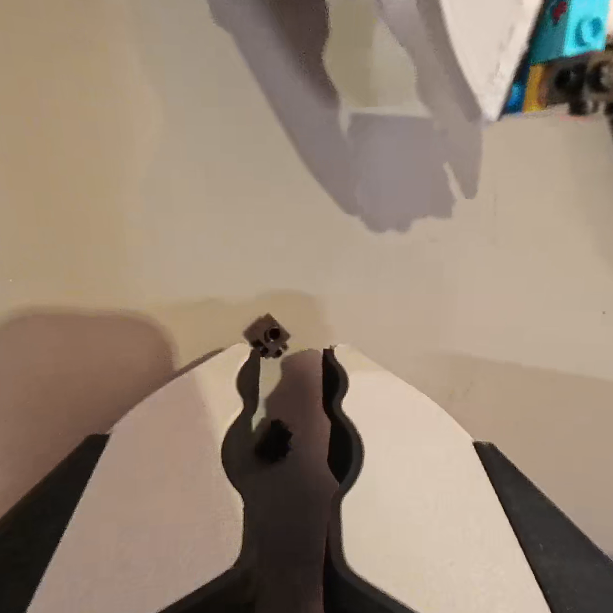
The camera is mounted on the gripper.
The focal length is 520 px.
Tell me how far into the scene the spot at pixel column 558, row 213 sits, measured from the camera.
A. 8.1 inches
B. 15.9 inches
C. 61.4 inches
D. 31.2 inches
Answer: A
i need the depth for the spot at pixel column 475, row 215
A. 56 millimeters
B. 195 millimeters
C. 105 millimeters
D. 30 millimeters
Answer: B
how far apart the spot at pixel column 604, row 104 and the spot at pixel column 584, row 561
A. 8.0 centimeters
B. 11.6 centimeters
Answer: A
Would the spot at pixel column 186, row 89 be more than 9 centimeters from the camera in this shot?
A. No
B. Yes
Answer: B
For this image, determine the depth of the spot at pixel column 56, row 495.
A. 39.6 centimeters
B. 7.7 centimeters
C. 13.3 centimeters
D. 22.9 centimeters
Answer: B
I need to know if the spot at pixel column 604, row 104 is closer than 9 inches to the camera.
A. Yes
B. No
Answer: A
